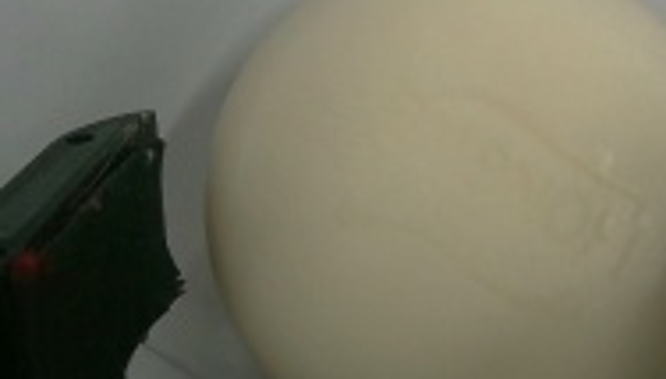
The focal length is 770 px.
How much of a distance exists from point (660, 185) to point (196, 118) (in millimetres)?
73

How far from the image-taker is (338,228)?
8.9cm

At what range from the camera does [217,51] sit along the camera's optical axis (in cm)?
12.8

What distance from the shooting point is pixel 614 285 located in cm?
8.8

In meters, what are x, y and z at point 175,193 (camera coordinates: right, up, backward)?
(-0.026, 0.000, -0.128)

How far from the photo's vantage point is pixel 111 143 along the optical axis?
0.293ft

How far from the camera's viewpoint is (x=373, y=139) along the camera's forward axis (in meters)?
0.089

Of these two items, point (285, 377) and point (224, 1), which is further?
point (224, 1)

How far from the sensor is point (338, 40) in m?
0.090

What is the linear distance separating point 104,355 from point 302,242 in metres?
0.024

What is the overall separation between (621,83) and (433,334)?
1.45 inches

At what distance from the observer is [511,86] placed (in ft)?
0.289

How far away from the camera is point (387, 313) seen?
0.089 m

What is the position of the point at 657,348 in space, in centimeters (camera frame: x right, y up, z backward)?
(3.8, -1.9, -9.0)

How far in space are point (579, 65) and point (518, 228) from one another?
2.0 cm

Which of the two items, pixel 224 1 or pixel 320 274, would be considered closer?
pixel 320 274

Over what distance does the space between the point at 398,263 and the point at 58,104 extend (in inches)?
2.76

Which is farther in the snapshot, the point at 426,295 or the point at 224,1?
the point at 224,1

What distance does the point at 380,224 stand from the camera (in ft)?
0.292

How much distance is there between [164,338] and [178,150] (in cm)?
3.1

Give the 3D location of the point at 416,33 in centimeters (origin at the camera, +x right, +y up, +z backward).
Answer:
(1.0, 1.8, -8.9)
